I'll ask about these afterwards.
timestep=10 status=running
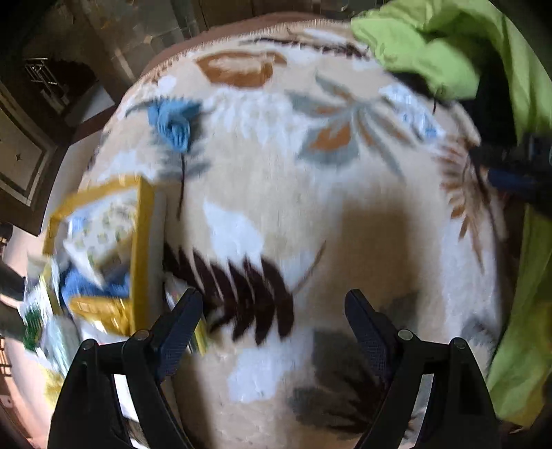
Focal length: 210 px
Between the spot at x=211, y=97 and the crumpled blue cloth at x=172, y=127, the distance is 8 centimetres.
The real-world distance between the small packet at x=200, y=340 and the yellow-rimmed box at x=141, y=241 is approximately 8 centimetres.
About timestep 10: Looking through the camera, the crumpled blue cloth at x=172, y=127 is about 17 centimetres away.
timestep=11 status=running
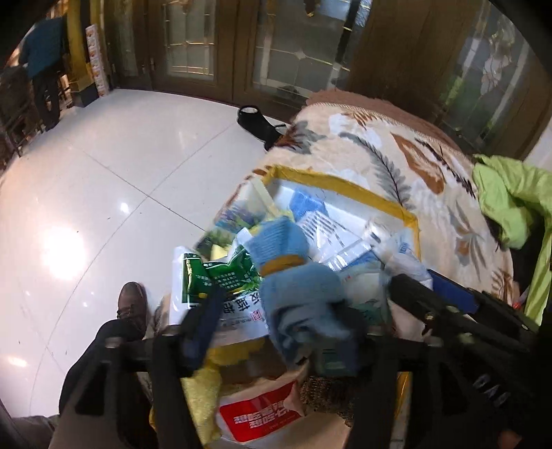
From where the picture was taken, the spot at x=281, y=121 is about 110 centimetres away.
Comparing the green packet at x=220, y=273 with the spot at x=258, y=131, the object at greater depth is the spot at x=258, y=131.
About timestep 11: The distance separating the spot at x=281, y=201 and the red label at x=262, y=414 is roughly 21 centimetres.
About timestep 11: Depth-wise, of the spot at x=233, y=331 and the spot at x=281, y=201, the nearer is the spot at x=233, y=331.
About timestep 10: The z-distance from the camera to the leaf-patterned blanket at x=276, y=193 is 16 centimetres.
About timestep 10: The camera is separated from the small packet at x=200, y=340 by 13 centimetres.
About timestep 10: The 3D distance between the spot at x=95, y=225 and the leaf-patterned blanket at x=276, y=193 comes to 15 centimetres.
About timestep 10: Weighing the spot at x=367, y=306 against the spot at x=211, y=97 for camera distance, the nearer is the spot at x=367, y=306.
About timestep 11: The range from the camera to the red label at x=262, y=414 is 11 centimetres.
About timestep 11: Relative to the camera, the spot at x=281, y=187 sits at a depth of 25 centimetres.
